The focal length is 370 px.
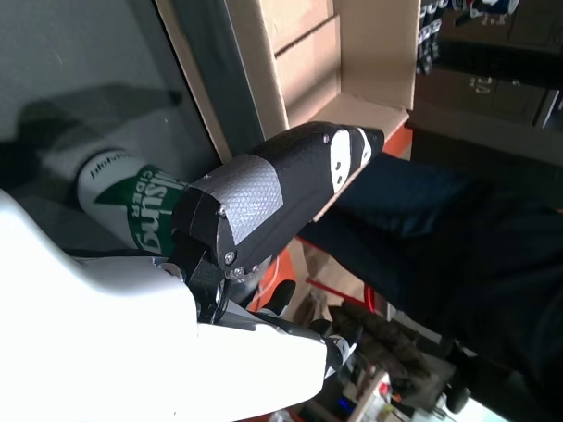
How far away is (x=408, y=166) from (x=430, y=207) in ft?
0.353

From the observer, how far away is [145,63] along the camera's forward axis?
243 millimetres

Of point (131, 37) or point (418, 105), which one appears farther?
point (418, 105)

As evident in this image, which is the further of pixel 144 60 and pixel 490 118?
pixel 490 118

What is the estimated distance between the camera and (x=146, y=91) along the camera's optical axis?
250mm

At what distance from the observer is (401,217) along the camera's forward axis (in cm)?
76.7

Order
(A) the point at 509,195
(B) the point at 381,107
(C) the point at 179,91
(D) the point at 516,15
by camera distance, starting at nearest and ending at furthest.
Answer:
(C) the point at 179,91
(B) the point at 381,107
(A) the point at 509,195
(D) the point at 516,15

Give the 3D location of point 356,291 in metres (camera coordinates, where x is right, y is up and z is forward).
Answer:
(0.759, -0.807, 3.657)

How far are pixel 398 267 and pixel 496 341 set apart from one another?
0.736 ft

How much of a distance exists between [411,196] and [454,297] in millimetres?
216

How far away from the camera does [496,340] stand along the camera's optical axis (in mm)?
642

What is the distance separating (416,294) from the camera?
75.6cm

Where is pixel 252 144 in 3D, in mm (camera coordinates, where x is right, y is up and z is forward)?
(-23, 53, 290)

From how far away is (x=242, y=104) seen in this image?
0.256 metres

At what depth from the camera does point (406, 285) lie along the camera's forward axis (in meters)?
0.774

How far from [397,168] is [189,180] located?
58.3 centimetres

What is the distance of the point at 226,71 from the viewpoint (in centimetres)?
23.9
